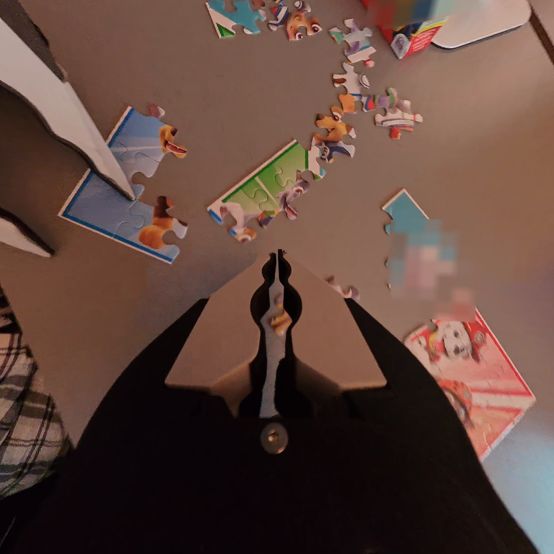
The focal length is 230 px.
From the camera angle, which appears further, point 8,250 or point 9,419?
point 9,419

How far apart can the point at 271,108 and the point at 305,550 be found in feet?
0.807

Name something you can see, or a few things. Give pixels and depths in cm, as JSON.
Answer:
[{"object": "red puzzle box", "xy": [413, 39], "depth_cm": 21.8}, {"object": "brown tabletop", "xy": [209, 75], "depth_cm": 19.1}]

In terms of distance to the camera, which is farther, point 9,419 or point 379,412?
point 9,419

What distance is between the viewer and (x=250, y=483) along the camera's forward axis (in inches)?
1.70

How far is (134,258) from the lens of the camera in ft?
0.533

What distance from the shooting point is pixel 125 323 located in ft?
0.512

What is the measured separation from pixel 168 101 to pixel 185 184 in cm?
6.9

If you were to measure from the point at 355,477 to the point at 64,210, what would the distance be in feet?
0.698

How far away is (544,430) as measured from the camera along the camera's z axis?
20.5 centimetres

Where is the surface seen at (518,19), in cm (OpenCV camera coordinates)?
(27.5, -29.2, 26.4)

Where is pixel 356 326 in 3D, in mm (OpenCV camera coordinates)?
(28, 18, 82)

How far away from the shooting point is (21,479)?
0.797 feet

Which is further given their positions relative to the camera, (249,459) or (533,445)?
(533,445)

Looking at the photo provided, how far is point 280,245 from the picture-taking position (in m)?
0.184

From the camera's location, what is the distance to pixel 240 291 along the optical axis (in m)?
0.098

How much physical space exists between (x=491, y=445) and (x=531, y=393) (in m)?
0.062

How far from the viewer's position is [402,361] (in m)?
0.070
